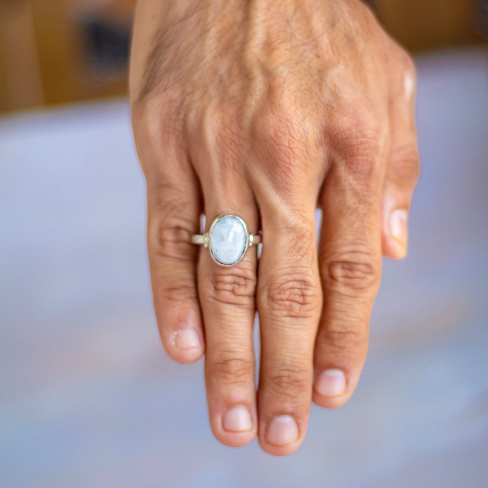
Tell me how wide the silver ring is. Give it in inches. Return JSON.
Answer:
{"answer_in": 0.9}
From the camera, how far is the silver ring in inches? Return JSON.
Answer:
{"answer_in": 9.3}
To grasp the silver bezel setting, what opening width is needed in inches? Return JSON.
Answer:
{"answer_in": 0.6}
